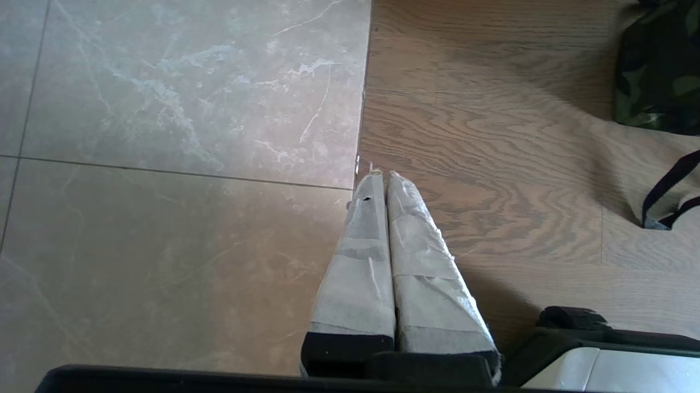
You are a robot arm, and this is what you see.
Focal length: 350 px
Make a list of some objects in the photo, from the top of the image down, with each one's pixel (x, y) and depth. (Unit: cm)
- camouflage bag: [657, 75]; 53.9 cm
- black strap: [650, 200]; 59.3 cm

